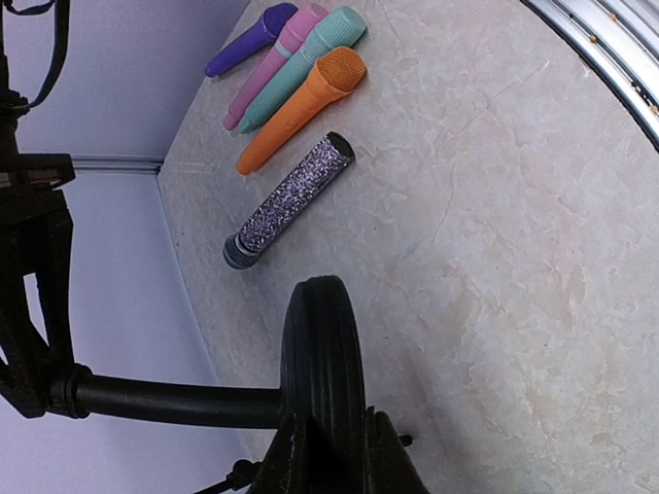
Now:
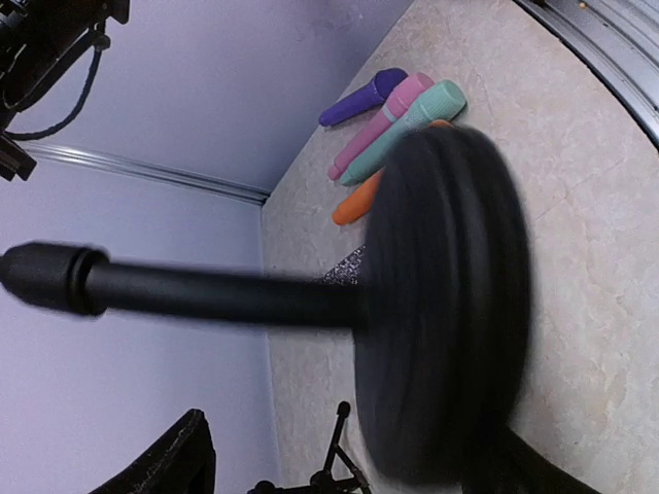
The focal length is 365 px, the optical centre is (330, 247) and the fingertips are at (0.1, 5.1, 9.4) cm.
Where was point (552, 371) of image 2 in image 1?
[506, 280]
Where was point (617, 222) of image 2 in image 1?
[546, 125]
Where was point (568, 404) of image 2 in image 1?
[530, 310]
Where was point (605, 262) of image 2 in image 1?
[541, 165]
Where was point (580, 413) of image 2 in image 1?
[543, 315]
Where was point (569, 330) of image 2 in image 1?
[515, 237]
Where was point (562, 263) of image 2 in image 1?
[495, 172]
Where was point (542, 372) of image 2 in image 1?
[496, 283]
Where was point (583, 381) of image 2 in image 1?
[539, 284]
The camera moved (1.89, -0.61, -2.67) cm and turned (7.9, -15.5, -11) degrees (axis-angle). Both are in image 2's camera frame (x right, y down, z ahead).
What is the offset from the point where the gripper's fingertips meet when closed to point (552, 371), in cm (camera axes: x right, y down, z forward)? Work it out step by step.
Match in image 1: (506, 280)
Lens distortion: too large to triangulate
Estimated depth ≈ 24.4 cm
Right of the camera ≈ 17.8 cm
Down from the camera ≈ 9.9 cm
Offset = (right, down, depth) - fingertips = (17.8, 9.9, 24.4) - (0.1, 5.1, 9.4) = (17.7, 4.8, 15.0) cm
Between the fingers? no
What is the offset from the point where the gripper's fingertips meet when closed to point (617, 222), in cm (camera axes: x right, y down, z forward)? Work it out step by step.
Match in image 1: (546, 125)
Lens distortion: too large to triangulate
Estimated depth ≈ 21.7 cm
Right of the camera ≈ 21.8 cm
Down from the camera ≈ -1.9 cm
Offset = (right, down, depth) - fingertips = (21.8, -1.9, 21.7) - (0.1, 5.1, 9.4) = (21.7, -7.0, 12.3) cm
Between the fingers? no
